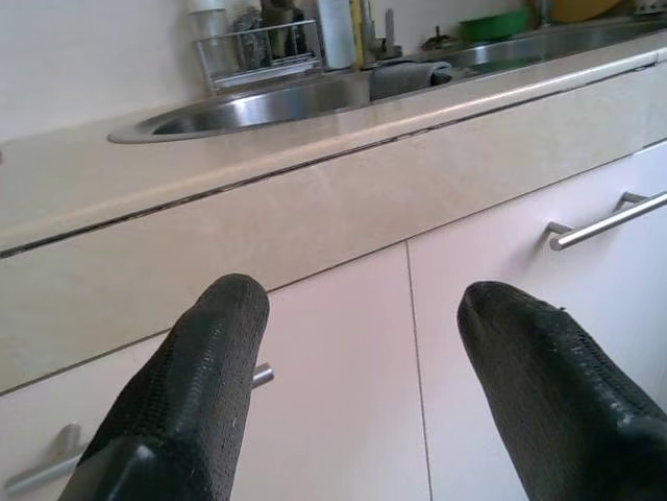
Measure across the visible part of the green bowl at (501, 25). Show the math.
Actual span: about 13.2 cm
Endpoints: (461, 34), (528, 20)
Span in pixels = sqrt((528 - 461)^2 + (34 - 20)^2) = 68 px
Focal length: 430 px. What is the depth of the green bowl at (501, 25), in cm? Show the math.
Distance = focal length * actual span / span in pixels = 430 * 13.2 / 68 = 83.5 cm
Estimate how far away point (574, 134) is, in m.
0.330
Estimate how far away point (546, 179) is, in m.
0.337
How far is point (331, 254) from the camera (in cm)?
27.4
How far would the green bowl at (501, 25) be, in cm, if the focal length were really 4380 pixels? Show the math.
Distance = focal length * actual span / span in pixels = 4380 * 13.2 / 68 = 850.2 cm
